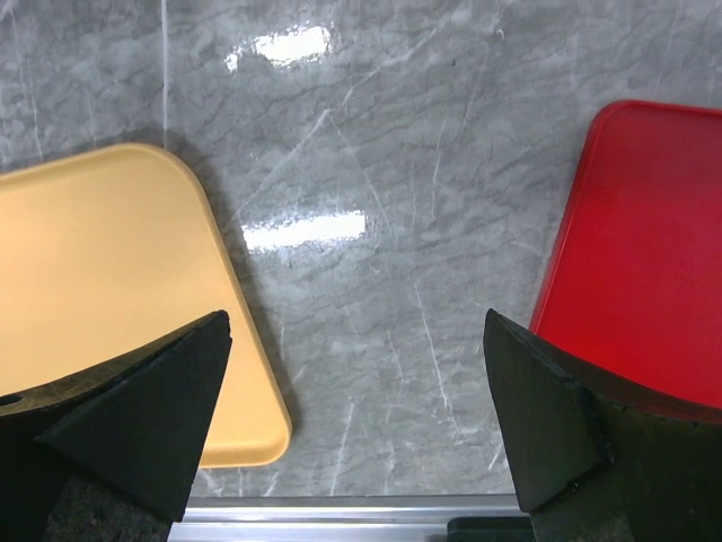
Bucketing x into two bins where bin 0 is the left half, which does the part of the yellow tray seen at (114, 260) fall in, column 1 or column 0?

column 0

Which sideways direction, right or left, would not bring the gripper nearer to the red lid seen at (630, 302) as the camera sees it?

left

